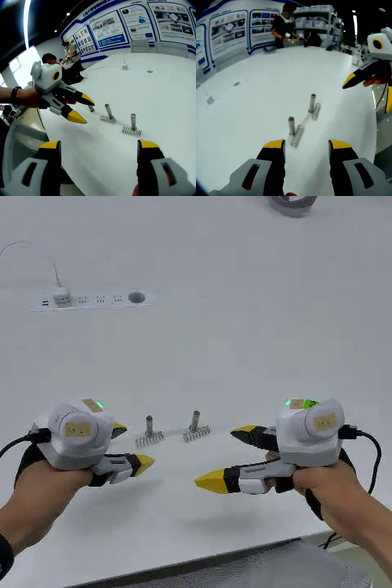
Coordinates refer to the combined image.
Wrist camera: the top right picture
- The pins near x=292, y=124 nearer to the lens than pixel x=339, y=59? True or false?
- true
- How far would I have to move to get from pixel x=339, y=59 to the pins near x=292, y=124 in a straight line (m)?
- My estimate is 0.872m.
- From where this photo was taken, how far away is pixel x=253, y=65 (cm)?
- 58.3cm from the camera.
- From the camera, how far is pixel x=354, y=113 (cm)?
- It's about 22.1cm away.
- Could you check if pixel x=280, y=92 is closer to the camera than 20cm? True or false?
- false
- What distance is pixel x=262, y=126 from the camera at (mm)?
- Looks like 200mm.
